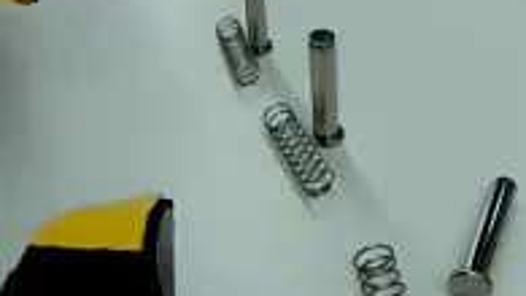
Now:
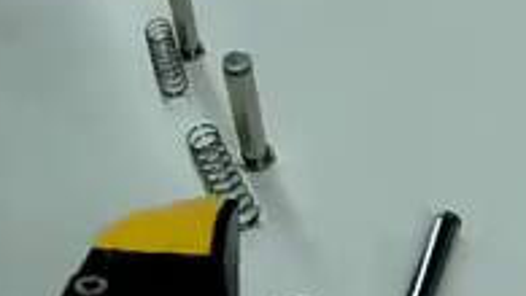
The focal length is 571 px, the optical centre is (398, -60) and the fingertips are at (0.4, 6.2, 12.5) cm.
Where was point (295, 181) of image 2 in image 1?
[360, 155]
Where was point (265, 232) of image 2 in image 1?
[339, 197]
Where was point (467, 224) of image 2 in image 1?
[520, 189]
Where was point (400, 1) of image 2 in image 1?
[450, 12]
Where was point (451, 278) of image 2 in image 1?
[509, 233]
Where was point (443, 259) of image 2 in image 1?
[502, 217]
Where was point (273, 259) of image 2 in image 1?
[346, 220]
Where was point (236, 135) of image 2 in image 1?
[310, 114]
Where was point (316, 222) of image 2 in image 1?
[383, 187]
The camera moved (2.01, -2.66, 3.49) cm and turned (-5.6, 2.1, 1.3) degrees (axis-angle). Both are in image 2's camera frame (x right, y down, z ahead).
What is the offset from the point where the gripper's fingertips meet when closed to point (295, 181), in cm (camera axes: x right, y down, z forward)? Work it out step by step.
Match in image 1: (360, 155)
Lens distortion: too large to triangulate
Depth ≈ 22.1 cm
Right of the camera ≈ -4.3 cm
Down from the camera ≈ 10.1 cm
From the fingertips = (right, down, depth) - fingertips = (-4.3, 10.1, 22.1) - (0.4, 6.2, 12.5) = (-4.7, 3.9, 9.6) cm
Between the fingers? no
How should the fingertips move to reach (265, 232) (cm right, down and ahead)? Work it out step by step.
Match in image 1: (339, 197)
Lens distortion: too large to triangulate
Depth ≈ 19.7 cm
Right of the camera ≈ -5.2 cm
Down from the camera ≈ 11.4 cm
From the fingertips = (right, down, depth) - fingertips = (-5.2, 11.4, 19.7) - (0.4, 6.2, 12.5) = (-5.6, 5.2, 7.2) cm
Between the fingers? no
